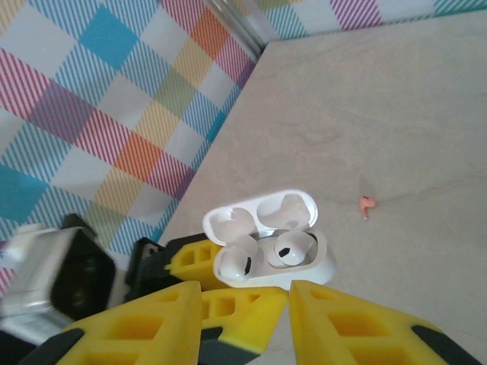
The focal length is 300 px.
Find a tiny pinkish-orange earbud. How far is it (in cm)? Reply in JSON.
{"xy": [366, 201], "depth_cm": 41.6}
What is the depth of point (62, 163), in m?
0.580
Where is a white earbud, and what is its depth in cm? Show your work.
Location: (293, 245)
Endpoints: (281, 262), (302, 231)
Span in the image = √((302 - 281)² + (262 - 231)²) = 37 px
Actual span ≈ 1.7 cm
Distance from the camera = focal length · actual span / span in the image = 300 · 1.7 / 37 = 13.8 cm
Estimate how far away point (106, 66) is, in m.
0.594
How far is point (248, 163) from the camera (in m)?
0.619
